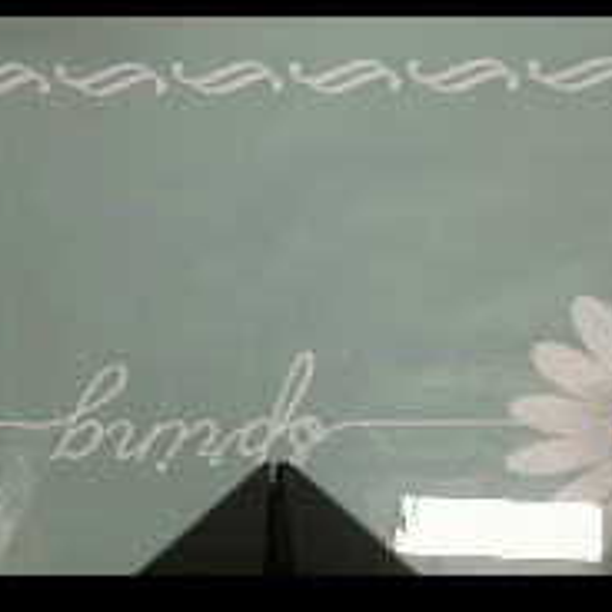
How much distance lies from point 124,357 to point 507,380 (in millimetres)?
141

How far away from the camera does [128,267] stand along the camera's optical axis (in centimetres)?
26.7

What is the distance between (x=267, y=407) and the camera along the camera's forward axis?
0.941ft

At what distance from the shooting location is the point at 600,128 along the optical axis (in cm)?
25.6

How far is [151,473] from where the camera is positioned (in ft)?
0.97

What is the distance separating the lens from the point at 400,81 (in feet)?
0.82

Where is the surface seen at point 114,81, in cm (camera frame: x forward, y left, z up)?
(24.6, 6.2, 7.2)

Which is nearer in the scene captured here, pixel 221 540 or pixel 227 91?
pixel 221 540

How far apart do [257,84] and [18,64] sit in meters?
0.08

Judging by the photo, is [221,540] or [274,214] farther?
[274,214]

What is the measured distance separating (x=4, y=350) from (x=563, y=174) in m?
0.21

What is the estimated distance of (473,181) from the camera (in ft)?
0.85

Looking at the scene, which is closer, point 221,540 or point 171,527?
point 221,540

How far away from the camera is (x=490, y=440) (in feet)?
0.96

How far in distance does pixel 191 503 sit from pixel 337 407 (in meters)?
0.07

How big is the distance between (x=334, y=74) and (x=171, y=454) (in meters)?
0.15

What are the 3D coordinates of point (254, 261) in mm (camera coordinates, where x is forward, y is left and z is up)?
(268, 18, 16)

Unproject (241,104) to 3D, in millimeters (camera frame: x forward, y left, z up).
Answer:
(250, 21, 65)

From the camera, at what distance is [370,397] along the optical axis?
0.29 metres

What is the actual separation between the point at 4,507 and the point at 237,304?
128 mm

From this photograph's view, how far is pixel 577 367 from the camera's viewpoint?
0.28 meters
